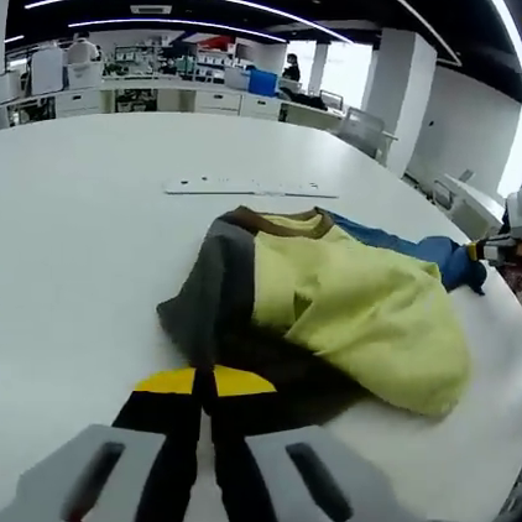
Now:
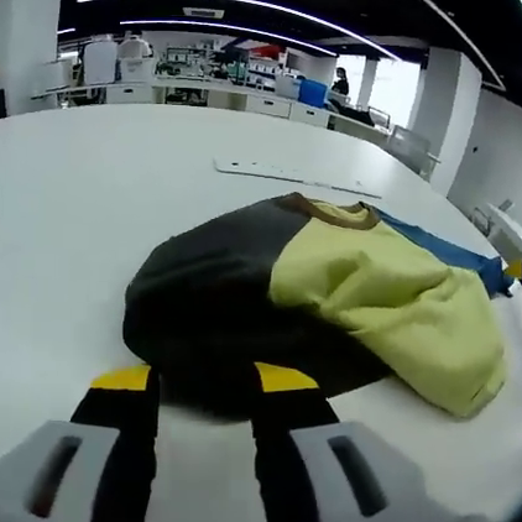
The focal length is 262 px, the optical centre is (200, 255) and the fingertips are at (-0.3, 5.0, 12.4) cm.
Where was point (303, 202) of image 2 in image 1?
[253, 216]
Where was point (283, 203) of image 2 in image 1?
[235, 220]
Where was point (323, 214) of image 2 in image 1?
[273, 226]
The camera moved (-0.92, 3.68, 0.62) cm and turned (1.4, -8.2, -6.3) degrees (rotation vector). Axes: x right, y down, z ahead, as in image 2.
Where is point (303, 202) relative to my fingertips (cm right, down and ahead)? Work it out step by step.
In image 1: (253, 216)
Lens distortion: too large to triangulate
Depth by eye ≈ 27.8 cm
Right of the camera ≈ 11.7 cm
Down from the camera ≈ -6.1 cm
Offset = (right, down, depth) - fingertips = (11.7, -6.1, 27.8) - (-0.3, 5.0, 12.4) = (12.0, -11.1, 15.4) cm
Would closing now pinch that exact spot? no
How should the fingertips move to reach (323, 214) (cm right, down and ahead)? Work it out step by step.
In image 1: (273, 226)
Lens distortion: too large to triangulate
Depth by eye ≈ 26.7 cm
Right of the camera ≈ 13.7 cm
Down from the camera ≈ -4.6 cm
Offset = (right, down, depth) - fingertips = (13.7, -4.6, 26.7) - (-0.3, 5.0, 12.4) = (14.0, -9.6, 14.3) cm
Would closing now pinch that exact spot? no
